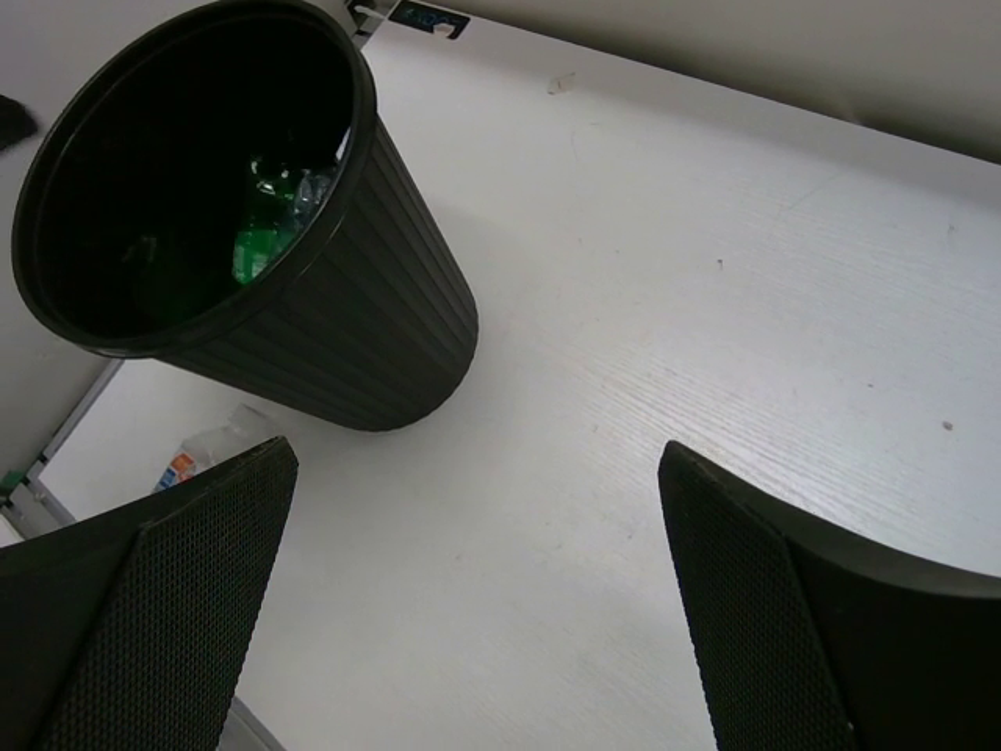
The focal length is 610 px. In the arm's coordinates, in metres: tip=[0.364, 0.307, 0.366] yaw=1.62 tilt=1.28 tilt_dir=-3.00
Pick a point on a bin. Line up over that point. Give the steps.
Bin: at (355, 329)
Spot straight below the gripper: (626, 574)
Offset right in the picture ≈ -0.136 m
Offset up in the picture ≈ 0.130 m
Picture right, in the arm's axes = (cos(yaw), sin(yaw)) = (cos(1.62), sin(1.62)) = (-0.049, 0.999)
Picture up, in the arm's axes = (-sin(yaw), cos(yaw)) = (-0.999, -0.049)
Move = offset right * picture right + offset up * picture up = -0.136 * (-0.049, 0.999) + 0.130 * (-0.999, -0.049) = (-0.123, -0.142) m
Target = tip + move = (0.364, 0.307) + (-0.123, -0.142) = (0.241, 0.165) m
Distance to move = sqrt((-0.123)^2 + (-0.142)^2) = 0.188 m
Already lined up (within 0.02 m)? 0.188 >= 0.02, so no
